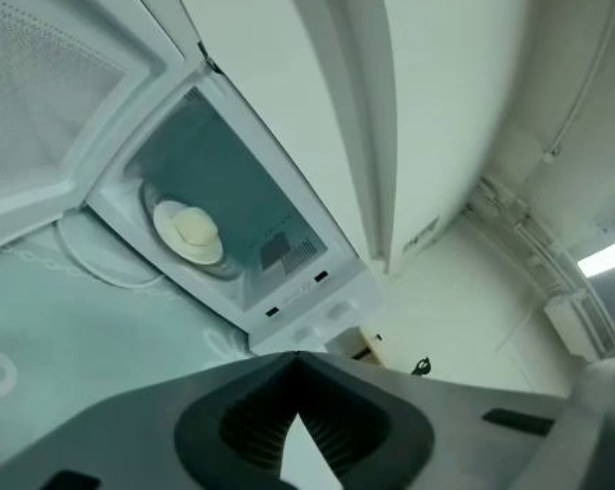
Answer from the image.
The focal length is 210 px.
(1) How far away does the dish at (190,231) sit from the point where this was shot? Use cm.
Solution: 30.3
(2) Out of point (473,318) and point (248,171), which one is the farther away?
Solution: point (473,318)
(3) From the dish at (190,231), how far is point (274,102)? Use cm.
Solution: 52.6
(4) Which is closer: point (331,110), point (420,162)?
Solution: point (331,110)
